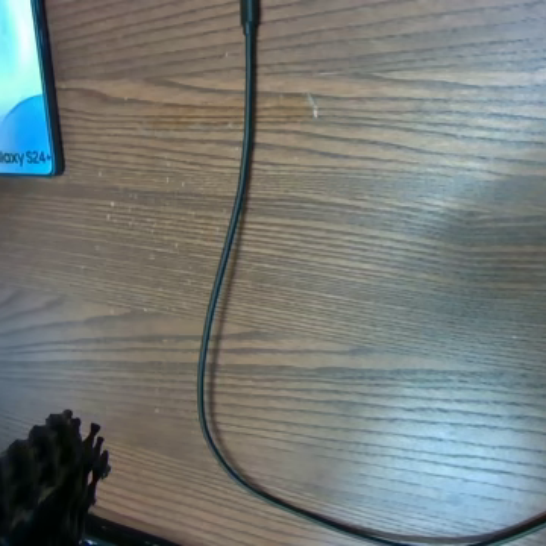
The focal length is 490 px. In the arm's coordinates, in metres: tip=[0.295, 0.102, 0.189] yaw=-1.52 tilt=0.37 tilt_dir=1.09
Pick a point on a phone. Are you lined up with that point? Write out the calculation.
Phone: pixel (3, 23)
Where the gripper would land: (457, 252)
Error right in the image ~ -0.317 m
Error up in the image ~ 0.140 m
Image right, in the arm's axes = (cos(yaw), sin(yaw)) = (cos(-1.52), sin(-1.52)) = (0.051, -0.999)
Image up, in the arm's axes = (-sin(yaw), cos(yaw)) = (0.999, 0.051)
Move = error right * image right + error up * image up = -0.317 * (0.051, -0.999) + 0.140 * (0.999, 0.051) = (0.124, 0.324) m
Target = tip + move = (0.295, 0.102) + (0.124, 0.324) = (0.419, 0.426) m
Distance to move = sqrt(0.124**2 + 0.324**2) = 0.347 m
Lined up (within 0.02 m)? 0.347 >= 0.02, so no
